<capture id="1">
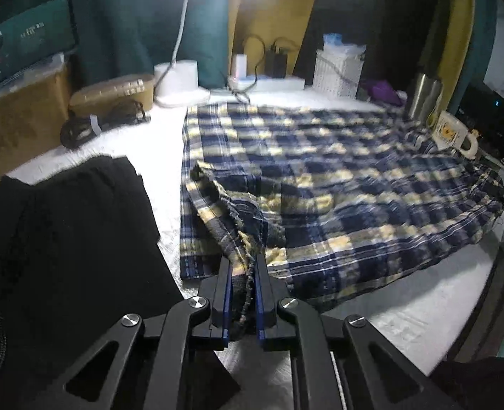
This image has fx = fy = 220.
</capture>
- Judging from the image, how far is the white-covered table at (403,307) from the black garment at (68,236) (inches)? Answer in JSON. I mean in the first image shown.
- {"answer_in": 11.1}
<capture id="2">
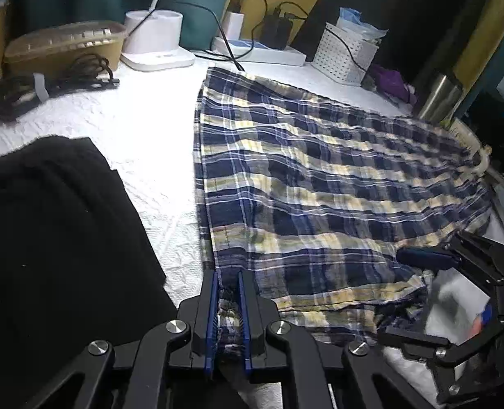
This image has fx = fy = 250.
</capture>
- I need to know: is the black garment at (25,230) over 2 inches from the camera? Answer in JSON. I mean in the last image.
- {"answer": true}
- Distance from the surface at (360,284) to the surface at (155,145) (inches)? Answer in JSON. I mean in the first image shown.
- {"answer_in": 10.3}
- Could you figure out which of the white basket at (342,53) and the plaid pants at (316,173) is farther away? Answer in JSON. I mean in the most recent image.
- {"answer": "white basket"}
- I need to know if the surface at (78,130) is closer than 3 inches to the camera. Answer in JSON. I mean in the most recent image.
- {"answer": false}
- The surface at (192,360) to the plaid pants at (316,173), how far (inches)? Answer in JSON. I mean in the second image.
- {"answer_in": 7.3}
